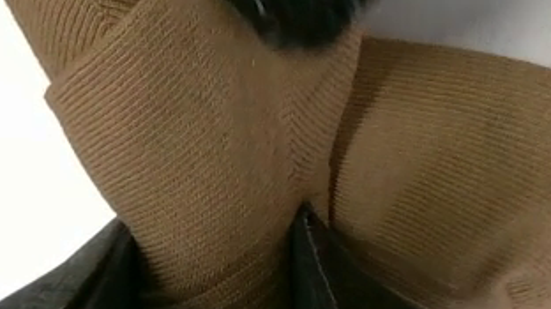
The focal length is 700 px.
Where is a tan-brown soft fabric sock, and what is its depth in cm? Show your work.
Pixel: (200, 131)
Endpoints: (95, 180), (348, 85)
Apparent size = √((348 − 95)² + (180 − 85)²) = 270 px
Real size ≈ 4.8 cm
Distance from the camera = focal length × real size / apparent size = 700 × 4.8 / 270 = 12.4 cm
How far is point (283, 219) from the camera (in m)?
0.13
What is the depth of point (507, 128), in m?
0.12
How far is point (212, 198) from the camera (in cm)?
11.8
